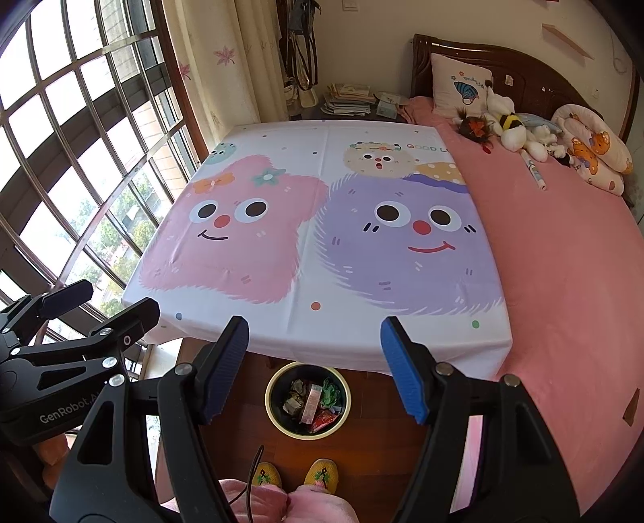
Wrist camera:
**Please tell me the depth of the point at (x=310, y=68) as seen from the camera.**
About 956 millimetres.

**Please tell me the depth of the point at (x=342, y=445) as seen from the camera.**
About 685 millimetres.

**Please tell me the depth of the point at (x=304, y=162) as seen from the camera.**
About 550 millimetres.

**Please tell me the depth of the point at (x=468, y=270) as seen from the camera.**
About 340 millimetres.

**Please tell me the depth of the point at (x=413, y=268) as seen from the camera.**
About 354 millimetres.

**Please tell me the depth of the point at (x=469, y=217) as seen from the camera.**
About 408 millimetres.

**What depth does the camera see the point at (x=274, y=208) at?**
About 461 millimetres.

**Now find how far the point at (x=274, y=208) is from the point at (x=413, y=268).**
About 273 millimetres.

